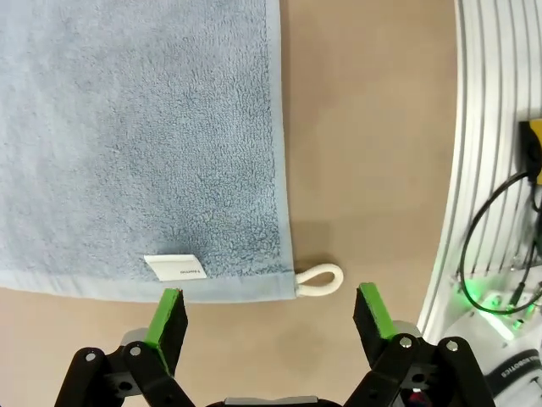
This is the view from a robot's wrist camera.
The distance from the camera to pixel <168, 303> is 0.122 meters.
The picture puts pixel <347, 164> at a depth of 0.169 meters.
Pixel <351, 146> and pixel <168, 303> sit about 0.124 meters from each other.
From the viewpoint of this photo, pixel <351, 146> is 0.165 meters away.
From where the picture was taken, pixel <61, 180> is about 0.168 meters away.
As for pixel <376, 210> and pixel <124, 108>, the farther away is pixel <376, 210>.
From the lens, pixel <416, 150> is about 0.166 meters away.
